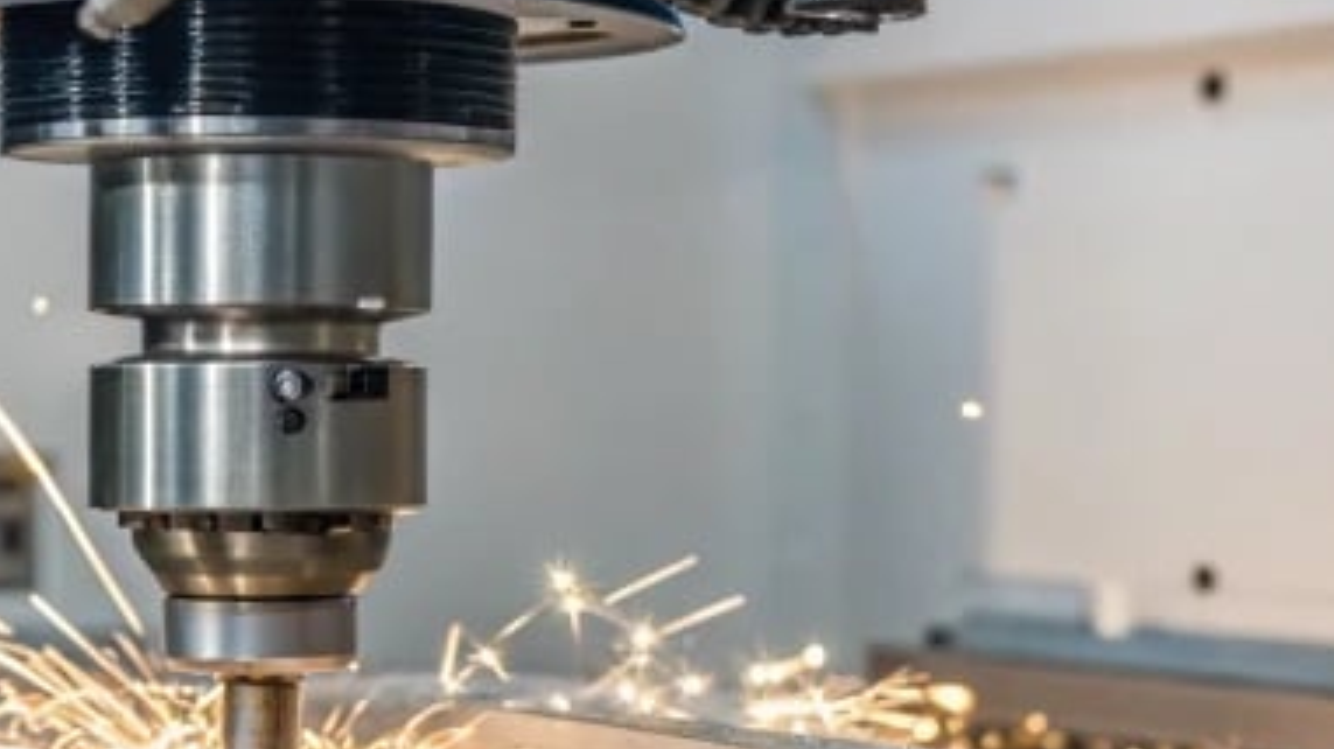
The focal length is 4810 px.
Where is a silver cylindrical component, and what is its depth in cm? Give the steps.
Pixel: (264, 236)
Edge pixels: (92, 236), (432, 236)
Span in pixels = 432 - 92 = 340 px
Physical span ≈ 6.6 cm
Distance from the camera = focal length · physical span / span in pixels = 4810 · 6.6 / 340 = 93.4 cm
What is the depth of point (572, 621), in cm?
136.0
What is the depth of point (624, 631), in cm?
137.0
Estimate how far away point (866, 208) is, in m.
1.368
